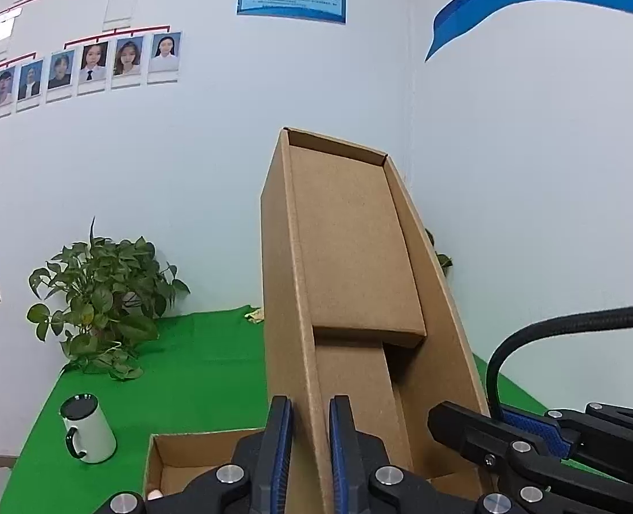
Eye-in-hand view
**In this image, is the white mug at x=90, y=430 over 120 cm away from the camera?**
no

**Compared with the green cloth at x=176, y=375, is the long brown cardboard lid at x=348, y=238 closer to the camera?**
yes

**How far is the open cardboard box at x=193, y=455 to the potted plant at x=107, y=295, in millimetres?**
About 644 mm, straight-line.

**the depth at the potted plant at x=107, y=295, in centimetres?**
Somewhere near 97 cm.

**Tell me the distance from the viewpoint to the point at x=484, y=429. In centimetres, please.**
Roughly 12 cm from the viewpoint.

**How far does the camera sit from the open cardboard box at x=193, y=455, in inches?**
Its depth is about 22 in.

